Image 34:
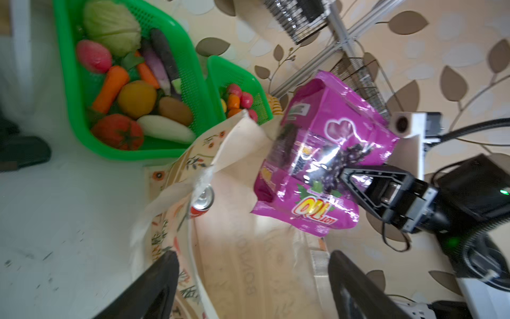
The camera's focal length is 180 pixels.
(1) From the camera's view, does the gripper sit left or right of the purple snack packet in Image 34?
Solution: left
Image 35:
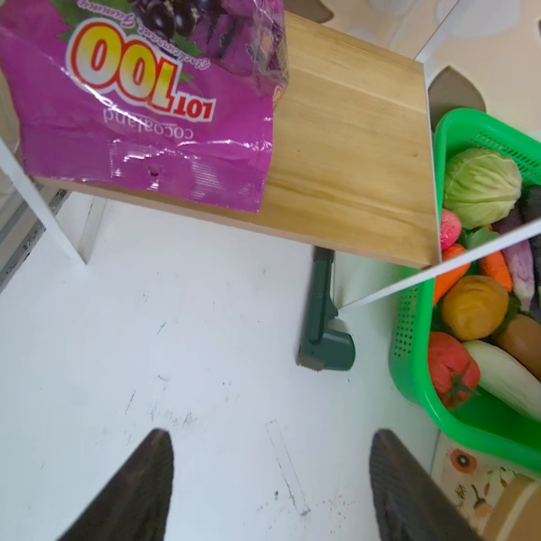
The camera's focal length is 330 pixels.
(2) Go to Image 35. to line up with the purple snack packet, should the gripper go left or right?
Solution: left
